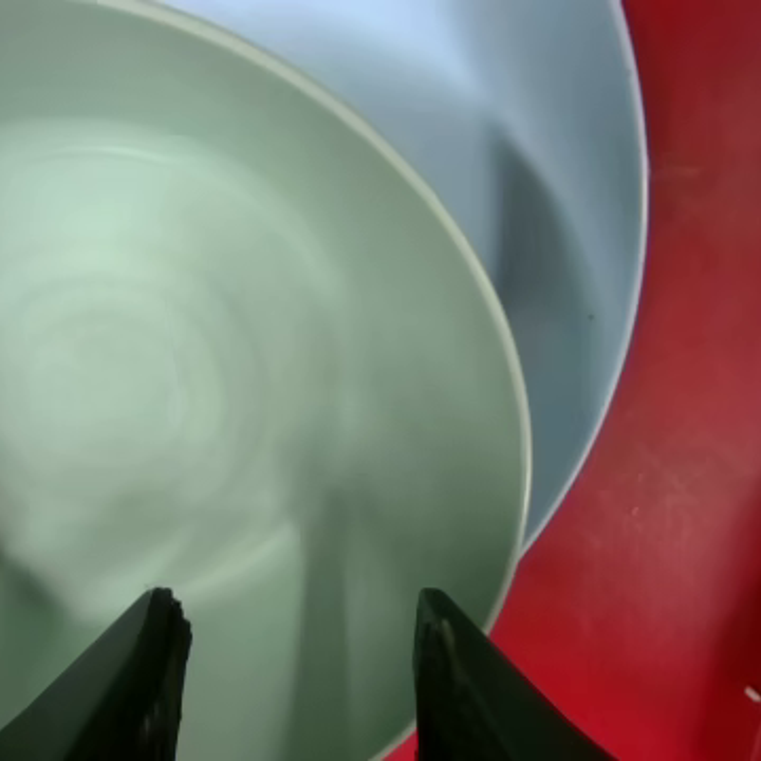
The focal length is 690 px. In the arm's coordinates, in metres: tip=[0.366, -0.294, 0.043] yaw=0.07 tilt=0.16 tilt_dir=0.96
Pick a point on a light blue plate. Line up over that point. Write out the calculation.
Light blue plate: pixel (554, 212)
Spot straight below the gripper: (275, 483)
Error right in the picture ~ 0.049 m
Error up in the picture ~ 0.053 m
Picture right, in the arm's axes = (cos(yaw), sin(yaw)) = (cos(0.07), sin(0.07)) = (0.998, 0.070)
Picture up, in the arm's axes = (-sin(yaw), cos(yaw)) = (-0.070, 0.998)
Move = error right * picture right + error up * picture up = 0.049 * (0.998, 0.070) + 0.053 * (-0.070, 0.998) = (0.045, 0.056) m
New position = tip + move = (0.366, -0.294) + (0.045, 0.056) = (0.411, -0.238) m
Distance to move = sqrt(0.045**2 + 0.056**2) = 0.072 m
Lined up before moving (within 0.02 m)? 0.072 >= 0.02, so no
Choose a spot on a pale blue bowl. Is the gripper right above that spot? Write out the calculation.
Pale blue bowl: pixel (47, 381)
Spot straight below the gripper: (275, 483)
Error right in the picture ~ -0.043 m
Error up in the picture ~ 0.020 m
Picture right, in the arm's axes = (cos(yaw), sin(yaw)) = (cos(0.07), sin(0.07)) = (0.998, 0.070)
Picture up, in the arm's axes = (-sin(yaw), cos(yaw)) = (-0.070, 0.998)
Move = error right * picture right + error up * picture up = -0.043 * (0.998, 0.070) + 0.020 * (-0.070, 0.998) = (-0.044, 0.017) m
New position = tip + move = (0.366, -0.294) + (-0.044, 0.017) = (0.322, -0.277) m
Distance to move = sqrt((-0.044)**2 + 0.017**2) = 0.047 m
Lined up (within 0.02 m)? 0.047 >= 0.02, so no
